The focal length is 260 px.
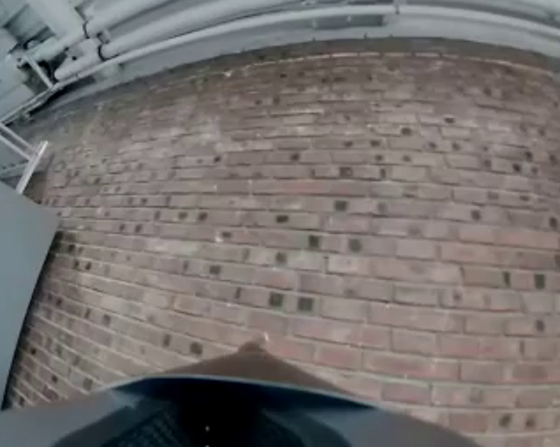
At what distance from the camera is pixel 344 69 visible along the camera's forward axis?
3.556 feet

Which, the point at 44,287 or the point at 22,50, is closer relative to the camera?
the point at 44,287

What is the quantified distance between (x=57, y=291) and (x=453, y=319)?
4.490 ft

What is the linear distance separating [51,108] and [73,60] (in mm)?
680

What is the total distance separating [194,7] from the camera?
41.88 inches

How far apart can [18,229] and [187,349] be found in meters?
0.809

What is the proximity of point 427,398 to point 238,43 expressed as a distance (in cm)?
168.6

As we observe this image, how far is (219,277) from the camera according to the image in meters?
0.769

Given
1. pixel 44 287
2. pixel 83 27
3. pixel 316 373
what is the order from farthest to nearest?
pixel 83 27 > pixel 44 287 > pixel 316 373

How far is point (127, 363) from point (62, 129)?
168.1cm

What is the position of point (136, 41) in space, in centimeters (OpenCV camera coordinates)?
(-71.2, -100.2, 113.0)

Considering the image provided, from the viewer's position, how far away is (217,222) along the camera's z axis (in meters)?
0.848

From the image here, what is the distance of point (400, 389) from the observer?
57.9 cm

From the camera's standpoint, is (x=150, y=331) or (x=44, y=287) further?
(x=44, y=287)

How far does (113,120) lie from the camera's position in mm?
1257

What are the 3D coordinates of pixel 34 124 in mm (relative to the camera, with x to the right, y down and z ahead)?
(-2058, -913, 1602)

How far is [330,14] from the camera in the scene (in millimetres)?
1051

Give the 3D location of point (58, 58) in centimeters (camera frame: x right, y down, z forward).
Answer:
(-148.1, -121.8, 129.3)

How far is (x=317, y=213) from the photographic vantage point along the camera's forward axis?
81.2cm

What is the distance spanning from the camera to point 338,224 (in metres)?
0.786

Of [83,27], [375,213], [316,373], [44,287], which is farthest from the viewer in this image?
[83,27]

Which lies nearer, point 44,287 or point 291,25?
point 44,287

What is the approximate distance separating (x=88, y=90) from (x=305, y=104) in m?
1.684
